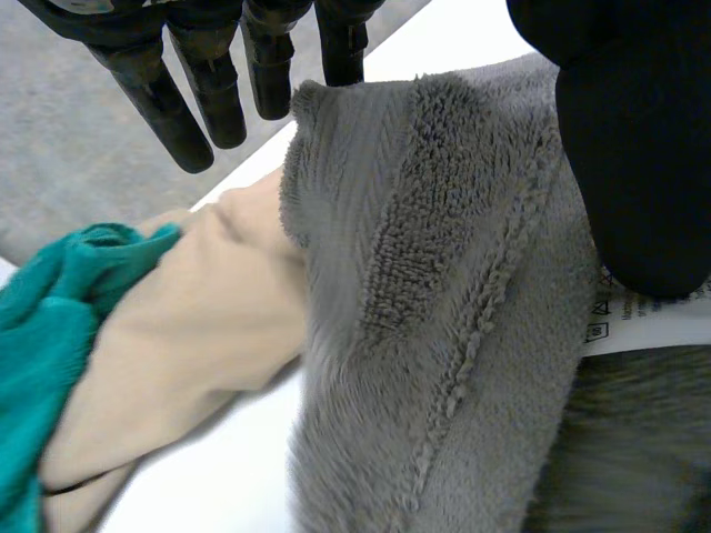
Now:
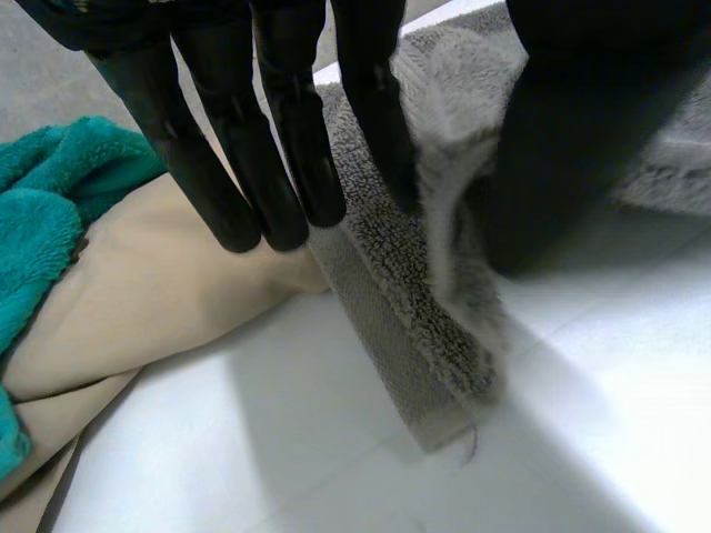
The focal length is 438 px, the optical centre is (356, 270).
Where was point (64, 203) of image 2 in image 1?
[81, 309]
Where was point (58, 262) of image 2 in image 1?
[74, 367]
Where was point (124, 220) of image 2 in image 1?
[117, 325]
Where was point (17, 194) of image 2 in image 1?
[48, 303]
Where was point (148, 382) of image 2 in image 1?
[139, 473]
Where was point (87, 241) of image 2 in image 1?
[97, 342]
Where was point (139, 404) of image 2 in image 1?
[132, 494]
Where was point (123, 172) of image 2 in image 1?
[120, 274]
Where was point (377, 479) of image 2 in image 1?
out of view
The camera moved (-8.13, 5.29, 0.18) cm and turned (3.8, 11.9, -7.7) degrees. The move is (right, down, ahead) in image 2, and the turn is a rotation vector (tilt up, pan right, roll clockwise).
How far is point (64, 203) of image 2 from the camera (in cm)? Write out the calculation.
Match in image 1: (81, 309)
Lens distortion: small
With the camera's turn undone = (81, 309) rotated by (-3.8, -11.9, 7.7) degrees = (-75, 297)
Parallax in x = -75 - 64 = -139 px
Pixels from centre = -75 - 356 = -431 px
Depth = (focal length · move right - pixels from centre · move ahead) / parallax = (438 · (-8.13) - (-431) · 0.18) / (-139) = (-3560.94 - (-77.58)) / (-139) = -3483.36 / (-139) = 25.1 cm
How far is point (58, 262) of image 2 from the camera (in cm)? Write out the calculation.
Match in image 1: (74, 367)
Lens distortion: small
With the camera's turn undone = (74, 367) rotated by (-3.8, -11.9, 7.7) degrees = (-99, 365)
Parallax in x = -99 - 58 = -157 px
Pixels from centre = -99 - 356 = -455 px
Depth = (focal length · move right - pixels from centre · move ahead) / parallax = (438 · (-8.13) - (-455) · 0.18) / (-157) = (-3560.94 - (-81.9)) / (-157) = -3479.04 / (-157) = 22.2 cm
